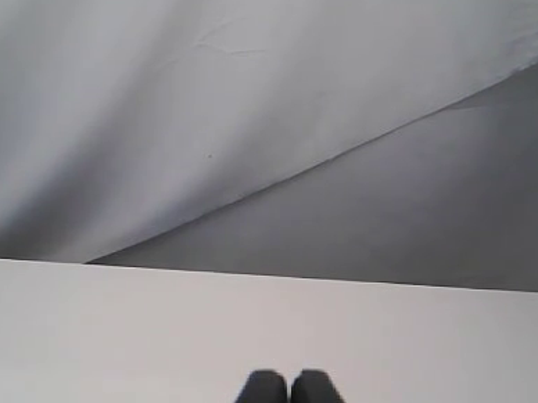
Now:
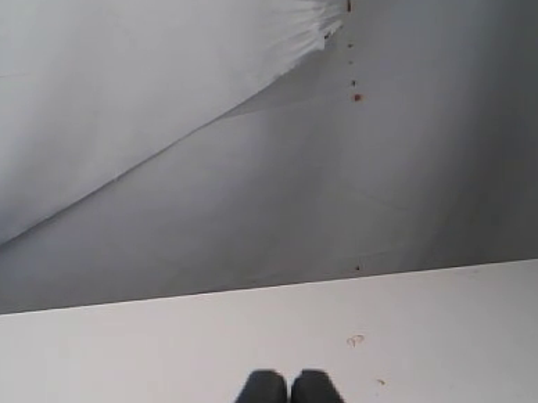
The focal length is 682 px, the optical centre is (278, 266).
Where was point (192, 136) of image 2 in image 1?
[413, 125]
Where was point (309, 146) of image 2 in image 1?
[536, 148]
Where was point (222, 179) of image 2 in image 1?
[436, 172]
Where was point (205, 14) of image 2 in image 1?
[450, 2]
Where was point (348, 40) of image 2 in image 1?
out of view
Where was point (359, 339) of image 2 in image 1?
out of view
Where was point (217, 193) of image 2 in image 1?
[428, 185]
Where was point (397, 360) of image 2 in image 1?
out of view
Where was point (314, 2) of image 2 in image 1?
out of view
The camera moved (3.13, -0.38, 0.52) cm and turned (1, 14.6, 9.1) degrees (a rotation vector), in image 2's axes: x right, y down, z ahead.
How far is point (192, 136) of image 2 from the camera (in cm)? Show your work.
Match in image 1: (413, 125)
Lens distortion: small
Without the rotation = (413, 125) rotated by (-1, -14.6, -9.1) degrees = (215, 134)
Shift in x = 215 - 192 = 23 px
Pixels from centre = 215 - 278 = -63 px
Depth = (focal length * move right - pixels from centre * move ahead) / shift = (682 * 3.13 - (-63) * 0.52) / 23 = (2134.66 - (-32.76)) / 23 = 2167.42 / 23 = 94.2 cm
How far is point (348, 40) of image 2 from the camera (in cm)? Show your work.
Match in image 1: out of view, so can't triangulate
Estimated depth ~ 94.3 cm
